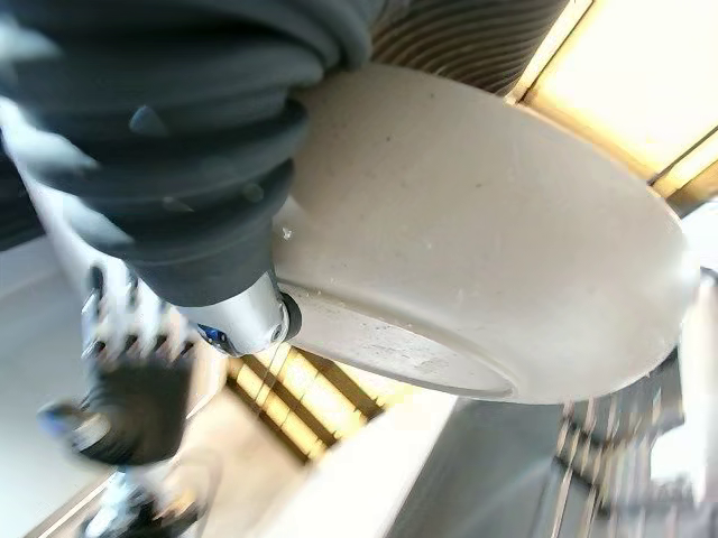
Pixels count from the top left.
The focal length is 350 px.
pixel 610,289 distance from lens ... 3.9 inches
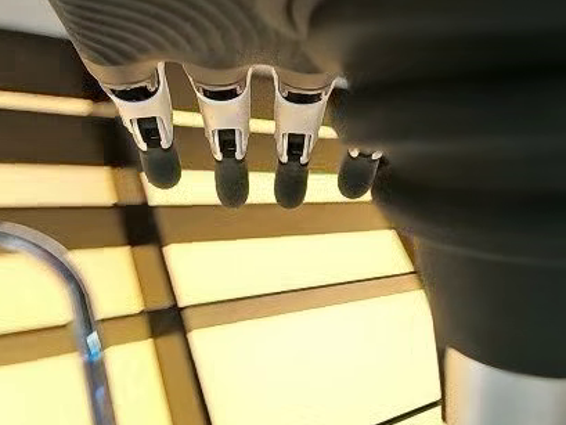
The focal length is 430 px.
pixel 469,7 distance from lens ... 2.3 inches
